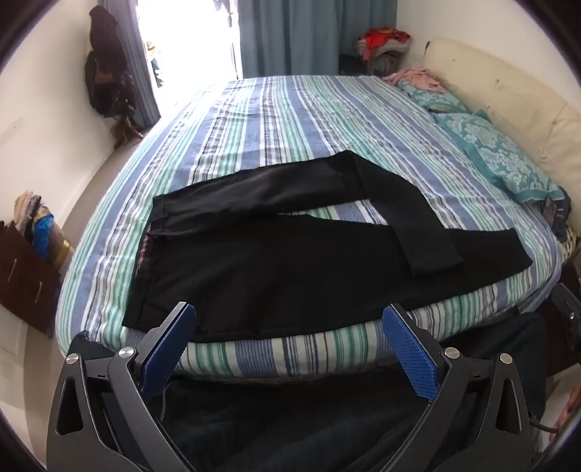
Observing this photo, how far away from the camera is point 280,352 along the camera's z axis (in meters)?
0.280

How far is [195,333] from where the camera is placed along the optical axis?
287 mm

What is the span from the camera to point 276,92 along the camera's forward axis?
1038 millimetres

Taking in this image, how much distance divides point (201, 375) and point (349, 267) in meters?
0.296

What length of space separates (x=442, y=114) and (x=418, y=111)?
13.7cm

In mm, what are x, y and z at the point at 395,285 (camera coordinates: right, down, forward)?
(176, 73, 329)

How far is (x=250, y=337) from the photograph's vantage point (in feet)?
0.934

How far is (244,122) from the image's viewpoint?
0.768m

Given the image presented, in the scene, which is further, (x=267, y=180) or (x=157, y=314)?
(x=267, y=180)

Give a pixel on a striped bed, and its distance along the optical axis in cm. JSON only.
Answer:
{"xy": [291, 116], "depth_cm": 79.7}

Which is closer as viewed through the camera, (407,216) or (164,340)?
(164,340)

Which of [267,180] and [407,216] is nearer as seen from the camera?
[407,216]

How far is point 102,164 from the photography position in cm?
165.2

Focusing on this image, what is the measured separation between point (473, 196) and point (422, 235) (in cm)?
33.8

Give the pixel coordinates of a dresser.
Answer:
(25, 276)

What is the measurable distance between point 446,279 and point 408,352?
0.340 metres

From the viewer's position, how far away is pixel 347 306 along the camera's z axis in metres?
0.311

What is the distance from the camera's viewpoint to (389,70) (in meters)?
1.659

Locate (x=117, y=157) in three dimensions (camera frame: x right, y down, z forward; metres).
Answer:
(-1.714, -0.833, 1.672)
